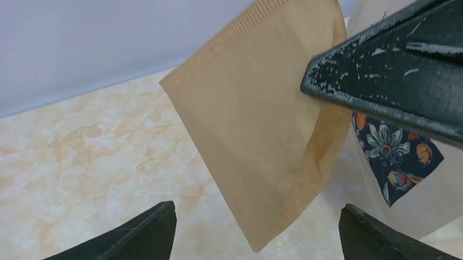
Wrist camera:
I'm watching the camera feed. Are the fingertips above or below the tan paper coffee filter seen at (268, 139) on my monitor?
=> Below.
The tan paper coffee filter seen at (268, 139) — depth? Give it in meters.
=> Roughly 0.138 m.
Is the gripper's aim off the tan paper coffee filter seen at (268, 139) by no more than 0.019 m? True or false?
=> False.
